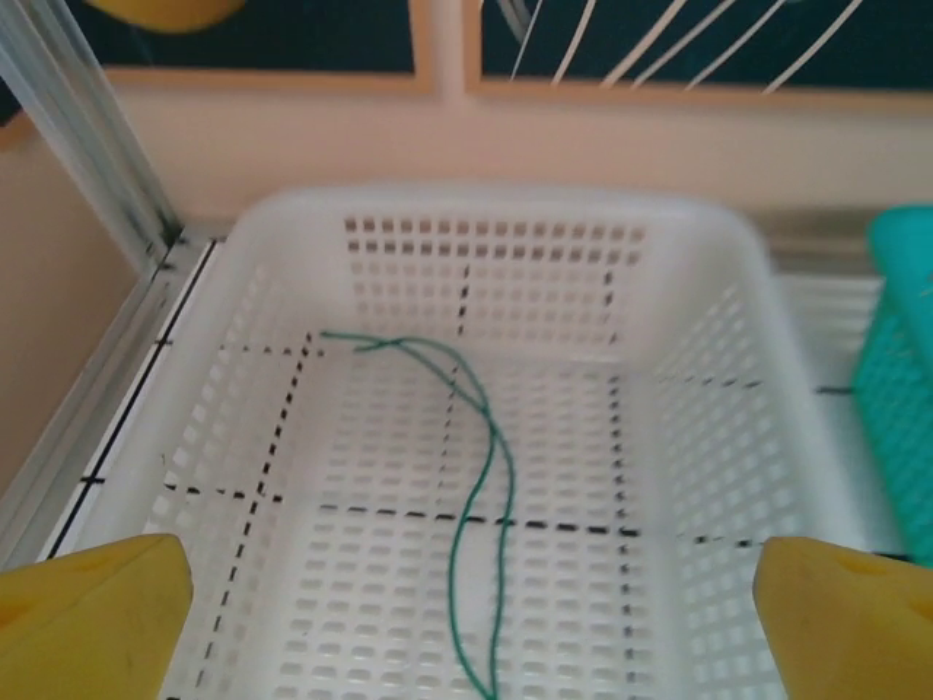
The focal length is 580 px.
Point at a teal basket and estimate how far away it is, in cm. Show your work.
Position in the image: (895, 365)
Edges: (893, 210), (893, 502)
Apparent size = 502 - 210 = 292 px
Actual size: about 14.9 cm
Distance = focal length * actual size / apparent size = 580 * 14.9 / 292 = 29.6 cm
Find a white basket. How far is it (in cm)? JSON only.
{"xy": [617, 320], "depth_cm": 34.3}
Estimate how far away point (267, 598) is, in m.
0.280
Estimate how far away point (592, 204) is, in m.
0.301
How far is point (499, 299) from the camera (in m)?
0.347
